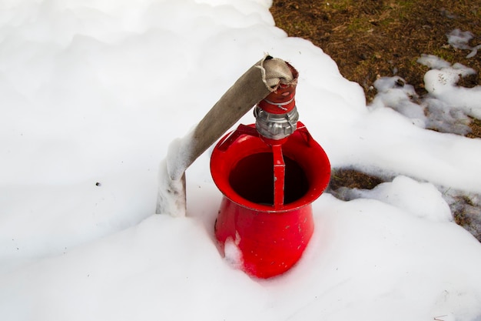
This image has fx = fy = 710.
What's the range from the camera to pixel x=277, y=240?
Answer:
5.3 ft.
Estimate the distance from the camera to the red hose fitting.
Answer:
4.5 ft.
how far is the red hose fitting at x=281, y=96 from pixel x=277, y=240 in real life
Answer:
1.3 ft.
How far into the scene is pixel x=34, y=101, counting from the camera?
Answer:
6.7 ft.
How far is pixel x=73, y=199 from me, looking through this camera?
Answer:
6.0 ft.
Camera-to-pixel x=223, y=227 range?
Answer:
5.5 ft.
